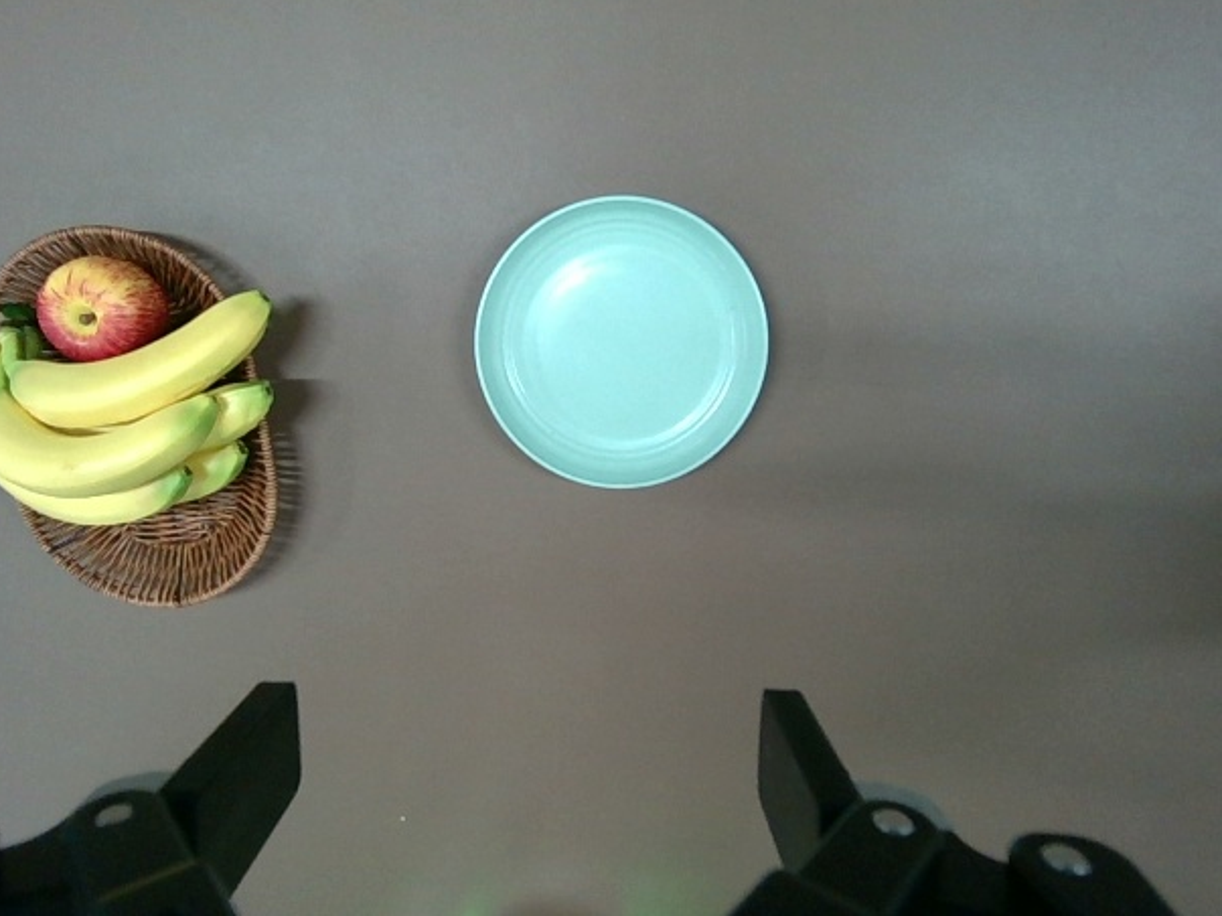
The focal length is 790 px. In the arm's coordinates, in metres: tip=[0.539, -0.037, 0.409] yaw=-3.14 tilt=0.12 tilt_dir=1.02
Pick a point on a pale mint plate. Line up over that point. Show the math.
Pale mint plate: at (621, 327)
Where the gripper would land: (600, 419)
Offset right in the picture: about 0.015 m
Offset up in the picture: about 0.065 m
Picture right, in the arm's axes = (cos(yaw), sin(yaw)) = (cos(-3.14), sin(-3.14)) = (-1.000, -0.002)
Picture up, in the arm's axes = (-sin(yaw), cos(yaw)) = (0.002, -1.000)
Move = offset right * picture right + offset up * picture up = 0.015 * (-1.000, -0.002) + 0.065 * (0.002, -1.000) = (-0.015, -0.065) m
New position = tip + move = (0.539, -0.037) + (-0.015, -0.065) = (0.524, -0.102) m
Distance to move = sqrt((-0.015)^2 + (-0.065)^2) = 0.067 m
Lined up to begin with (within 0.02 m)? 0.067 >= 0.02, so no
